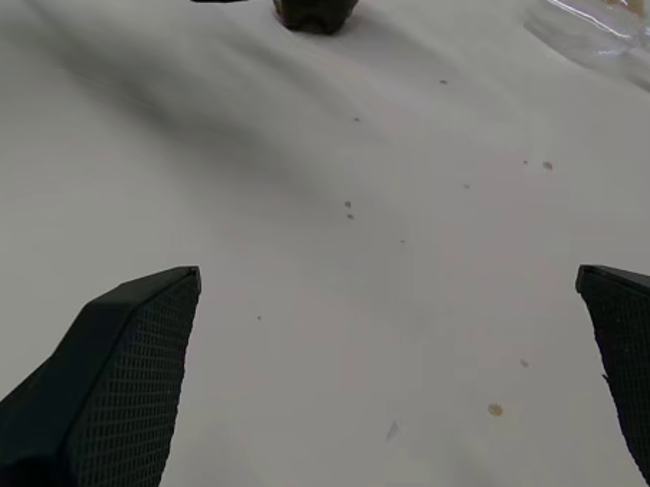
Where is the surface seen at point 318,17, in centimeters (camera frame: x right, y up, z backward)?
(-0.4, 14.6, -36.2)

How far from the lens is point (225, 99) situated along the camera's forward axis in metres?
0.301

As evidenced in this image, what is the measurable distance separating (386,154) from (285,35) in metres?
0.124

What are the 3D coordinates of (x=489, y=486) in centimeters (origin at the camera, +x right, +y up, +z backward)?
(5.3, -7.8, -18.2)

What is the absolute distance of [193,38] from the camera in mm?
337

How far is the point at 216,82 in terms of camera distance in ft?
1.017

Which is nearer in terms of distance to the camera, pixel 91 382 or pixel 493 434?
pixel 91 382

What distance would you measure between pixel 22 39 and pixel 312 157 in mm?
173

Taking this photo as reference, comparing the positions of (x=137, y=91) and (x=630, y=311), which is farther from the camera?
(x=137, y=91)

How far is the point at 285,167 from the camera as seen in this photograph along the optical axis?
0.272m

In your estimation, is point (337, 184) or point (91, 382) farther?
point (337, 184)

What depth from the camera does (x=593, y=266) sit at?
0.099 m

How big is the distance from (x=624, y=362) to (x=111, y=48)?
1.008ft

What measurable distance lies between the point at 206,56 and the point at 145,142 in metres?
0.088

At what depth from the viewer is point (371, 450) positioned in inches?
7.23

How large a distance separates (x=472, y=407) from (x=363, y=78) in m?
0.216

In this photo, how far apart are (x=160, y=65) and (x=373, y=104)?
12.2 centimetres

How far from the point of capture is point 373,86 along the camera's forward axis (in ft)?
1.117

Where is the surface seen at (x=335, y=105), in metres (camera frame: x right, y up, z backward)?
(0.006, 0.078, -0.318)

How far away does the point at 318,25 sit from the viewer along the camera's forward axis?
1.215ft

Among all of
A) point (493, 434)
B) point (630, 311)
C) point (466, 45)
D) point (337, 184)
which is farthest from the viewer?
point (466, 45)

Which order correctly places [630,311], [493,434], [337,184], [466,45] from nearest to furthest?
[630,311]
[493,434]
[337,184]
[466,45]

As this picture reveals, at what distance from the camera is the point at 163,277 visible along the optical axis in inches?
3.69
